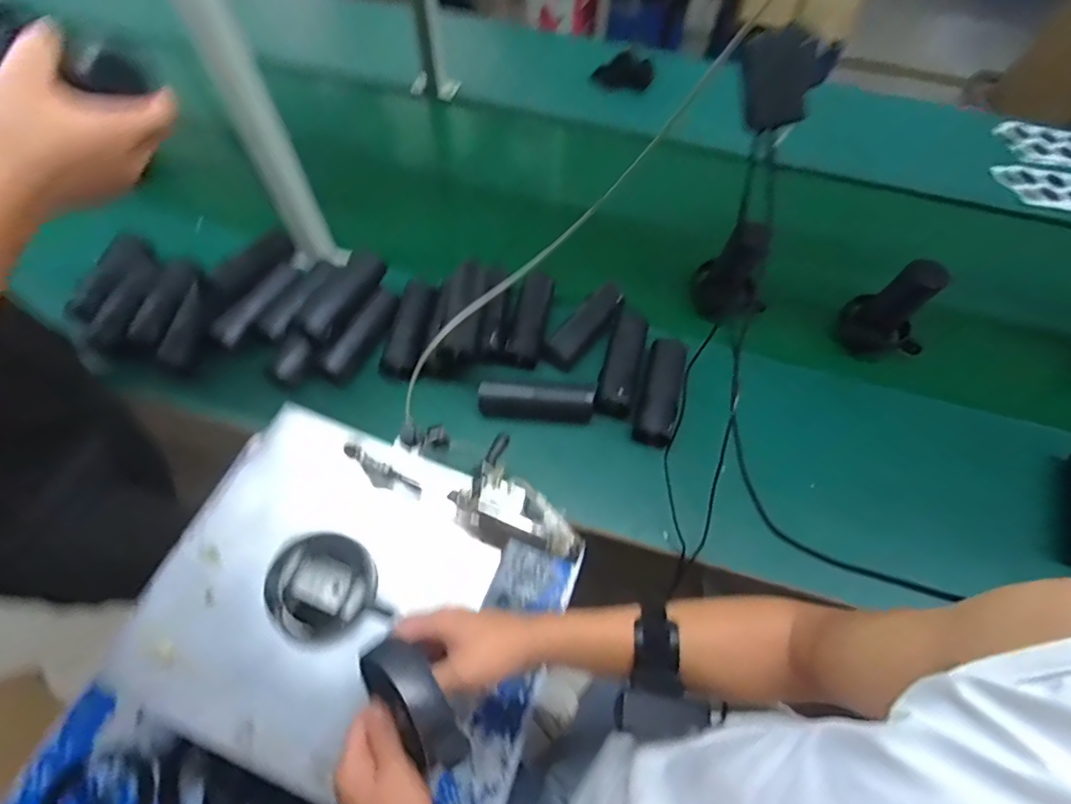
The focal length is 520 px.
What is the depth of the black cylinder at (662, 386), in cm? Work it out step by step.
Endpoints: (675, 339), (649, 446)
Real size ≈ 16.0 cm
Size in pixels = sqrt((675 - 649)^2 + (446 - 339)^2) = 110 px
Distance = focal length * real size / size in pixels = 520 * 16.0 / 110 = 75.6 cm
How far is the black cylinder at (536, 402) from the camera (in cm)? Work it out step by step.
Endpoints: (478, 397), (594, 406)
Real size ≈ 16.8 cm
Size in pixels = sqrt((594 - 478)^2 + (406 - 397)^2) = 116 px
Distance = focal length * real size / size in pixels = 520 * 16.8 / 116 = 75.3 cm
